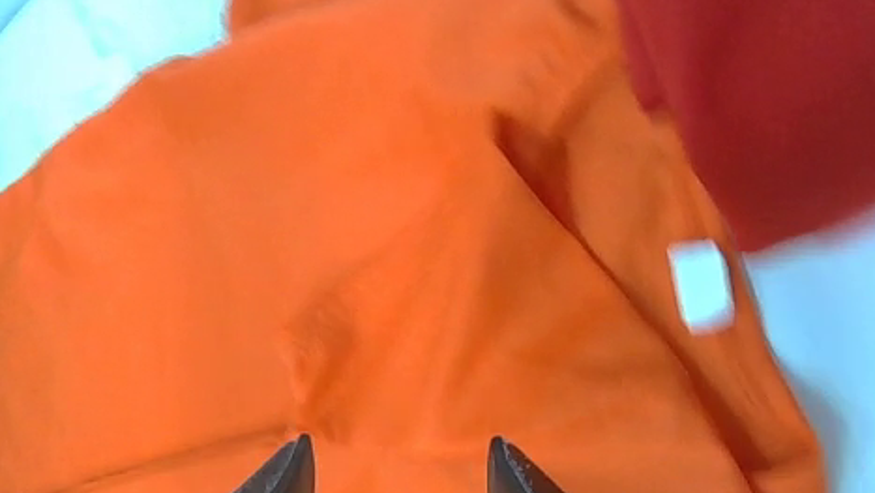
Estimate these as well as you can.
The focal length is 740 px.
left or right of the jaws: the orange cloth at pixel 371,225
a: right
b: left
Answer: b
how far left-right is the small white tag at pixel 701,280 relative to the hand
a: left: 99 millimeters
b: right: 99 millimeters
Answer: b
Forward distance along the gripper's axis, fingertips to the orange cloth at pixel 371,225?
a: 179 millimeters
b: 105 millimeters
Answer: a
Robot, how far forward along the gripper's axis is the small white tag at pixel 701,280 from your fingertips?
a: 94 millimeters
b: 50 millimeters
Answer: a
